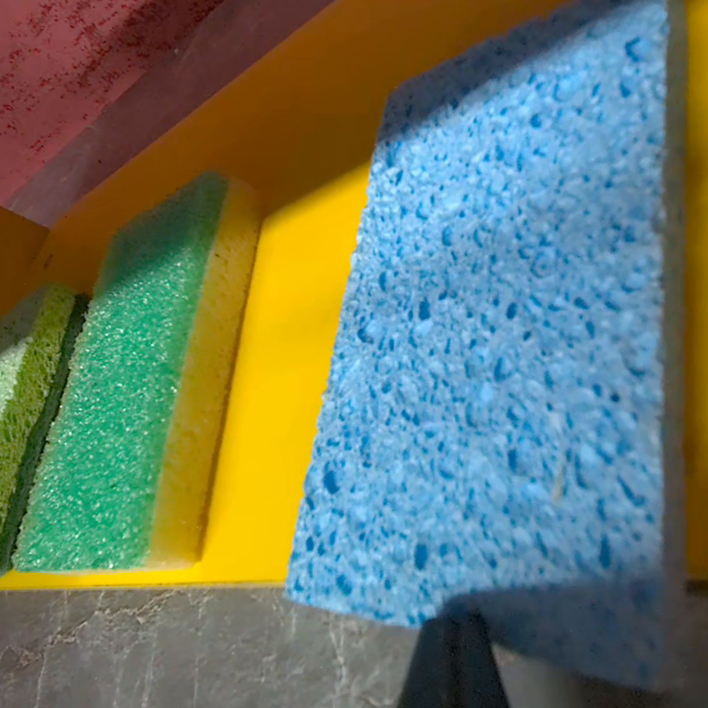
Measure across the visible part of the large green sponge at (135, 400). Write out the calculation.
Actual size ~ 11.2 cm
Opposite edges: (104, 570), (173, 196)
Size in the image = sqrt((173 - 104)**2 + (570 - 196)**2) = 380 px
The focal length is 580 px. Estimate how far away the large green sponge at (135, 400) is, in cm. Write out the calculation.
Depth = focal length * actual size / size in the image = 580 * 11.2 / 380 = 17.1 cm
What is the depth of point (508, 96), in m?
0.126
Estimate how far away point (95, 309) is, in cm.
21.0
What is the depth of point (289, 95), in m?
0.225
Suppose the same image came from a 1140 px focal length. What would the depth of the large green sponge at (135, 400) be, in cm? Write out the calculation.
Depth = focal length * actual size / size in the image = 1140 * 11.2 / 380 = 33.6 cm
